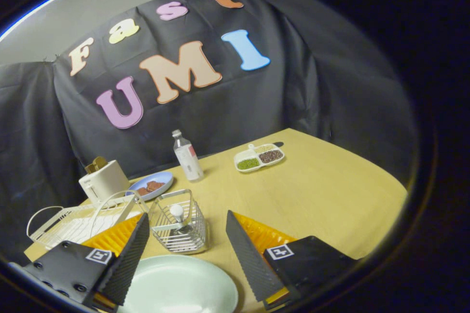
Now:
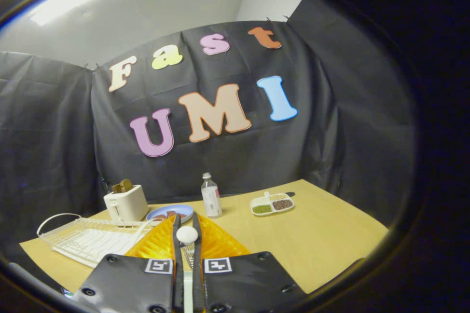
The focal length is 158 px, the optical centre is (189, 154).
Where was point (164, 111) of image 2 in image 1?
[127, 79]
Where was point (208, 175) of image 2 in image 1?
[178, 132]
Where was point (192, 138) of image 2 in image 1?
[161, 100]
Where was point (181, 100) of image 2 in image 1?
[142, 64]
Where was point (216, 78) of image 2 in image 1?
[177, 39]
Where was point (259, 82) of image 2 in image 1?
[223, 37]
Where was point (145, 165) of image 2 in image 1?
[120, 139]
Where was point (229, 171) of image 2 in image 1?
[207, 128]
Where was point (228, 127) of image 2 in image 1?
[197, 82]
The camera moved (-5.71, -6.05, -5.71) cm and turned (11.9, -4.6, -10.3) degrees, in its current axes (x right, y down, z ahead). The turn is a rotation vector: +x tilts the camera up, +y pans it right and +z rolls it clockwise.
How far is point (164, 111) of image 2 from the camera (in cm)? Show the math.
Same point in image 1: (127, 79)
Lens distortion: too large to triangulate
Depth: about 91.2 cm
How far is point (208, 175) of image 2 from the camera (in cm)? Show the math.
Same point in image 1: (178, 132)
Lens distortion: small
With the camera's turn undone = (178, 132) rotated by (-11.9, 4.6, 10.3) degrees = (192, 164)
Parallax in x = 192 - 208 = -16 px
Pixels from centre = 192 - 189 = 3 px
Depth = (focal length * move right - pixels from centre * move ahead) / parallax = (158 * (-5.71) - 3 * (-5.71)) / (-16) = (-902.18 - (-17.13)) / (-16) = -885.05 / (-16) = 55.3 cm
